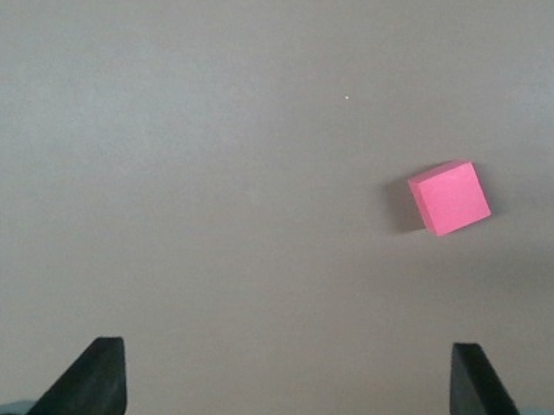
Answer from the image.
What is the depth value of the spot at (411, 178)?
61.0 cm
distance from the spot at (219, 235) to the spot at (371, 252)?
17.1 cm
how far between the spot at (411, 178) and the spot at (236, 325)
25.7 cm
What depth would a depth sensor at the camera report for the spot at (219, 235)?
63.4 cm
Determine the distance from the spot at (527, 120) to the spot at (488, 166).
6.7 cm
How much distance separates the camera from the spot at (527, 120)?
59.4 cm
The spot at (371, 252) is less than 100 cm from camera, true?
Yep
